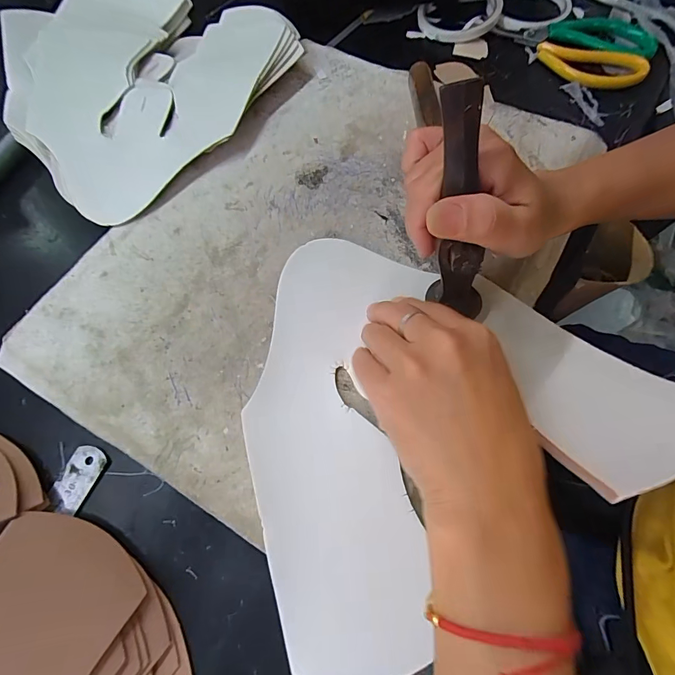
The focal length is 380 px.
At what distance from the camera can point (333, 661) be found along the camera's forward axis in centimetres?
19.0

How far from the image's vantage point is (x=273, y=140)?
332mm

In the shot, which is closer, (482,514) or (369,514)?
(482,514)

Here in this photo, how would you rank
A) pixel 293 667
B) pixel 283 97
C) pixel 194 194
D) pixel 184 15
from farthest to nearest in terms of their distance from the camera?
pixel 184 15 → pixel 283 97 → pixel 194 194 → pixel 293 667

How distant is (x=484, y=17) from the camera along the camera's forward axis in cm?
39.7

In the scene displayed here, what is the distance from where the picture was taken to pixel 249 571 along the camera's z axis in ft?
0.768

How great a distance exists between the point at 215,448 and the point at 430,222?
0.182 metres

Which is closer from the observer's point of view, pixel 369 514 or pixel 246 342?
pixel 369 514

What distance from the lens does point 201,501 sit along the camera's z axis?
0.225 meters

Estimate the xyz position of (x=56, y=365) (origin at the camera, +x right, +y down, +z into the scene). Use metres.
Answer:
(-0.195, 0.019, 0.260)

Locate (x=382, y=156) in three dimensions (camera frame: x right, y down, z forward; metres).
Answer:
(0.039, -0.156, 0.320)

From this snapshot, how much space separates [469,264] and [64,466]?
0.967ft

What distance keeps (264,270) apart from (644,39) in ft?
1.473

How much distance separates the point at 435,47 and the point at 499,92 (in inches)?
3.59

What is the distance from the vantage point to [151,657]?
8.43 inches

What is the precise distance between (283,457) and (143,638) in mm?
124

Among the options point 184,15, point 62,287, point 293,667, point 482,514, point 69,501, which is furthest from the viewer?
point 184,15

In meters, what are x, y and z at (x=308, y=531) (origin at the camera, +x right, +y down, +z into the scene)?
(-0.016, 0.107, 0.214)

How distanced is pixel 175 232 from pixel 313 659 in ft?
0.954

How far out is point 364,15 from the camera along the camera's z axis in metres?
0.425

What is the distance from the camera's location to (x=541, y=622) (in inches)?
5.10

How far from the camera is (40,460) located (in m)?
0.267

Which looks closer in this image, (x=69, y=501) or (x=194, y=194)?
(x=69, y=501)
